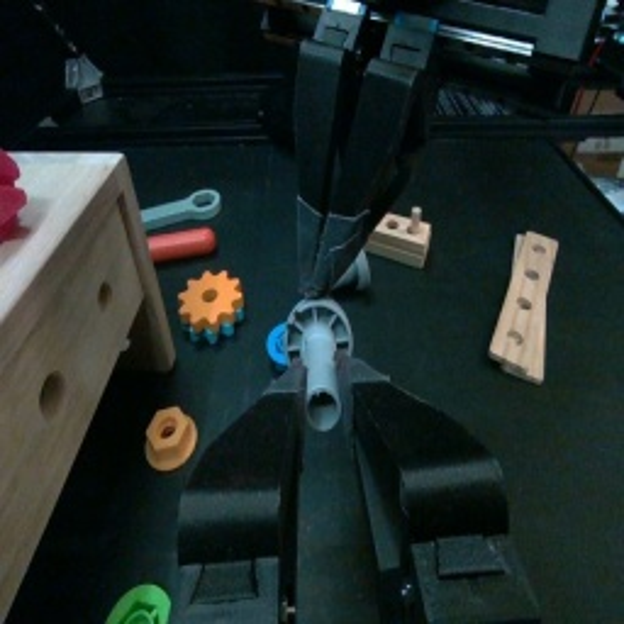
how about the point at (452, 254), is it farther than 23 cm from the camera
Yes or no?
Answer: Yes.
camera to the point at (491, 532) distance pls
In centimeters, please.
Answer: 7.1 cm.
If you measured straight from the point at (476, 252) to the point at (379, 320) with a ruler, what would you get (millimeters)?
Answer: 128 mm.
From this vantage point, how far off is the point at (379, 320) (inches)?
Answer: 12.5 in.
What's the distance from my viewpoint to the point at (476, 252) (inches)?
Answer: 14.6 in.
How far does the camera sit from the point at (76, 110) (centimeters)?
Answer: 59.0 cm.
